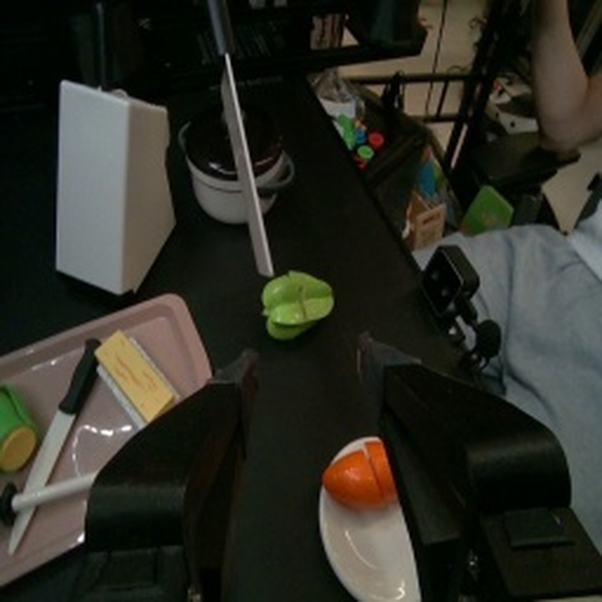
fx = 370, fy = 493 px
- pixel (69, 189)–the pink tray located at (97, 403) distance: 15.7 cm.
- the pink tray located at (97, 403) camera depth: 32.7 cm.
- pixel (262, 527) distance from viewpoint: 29.5 cm.
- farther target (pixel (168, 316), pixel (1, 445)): Pixel (168, 316).
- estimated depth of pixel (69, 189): 35.1 cm.
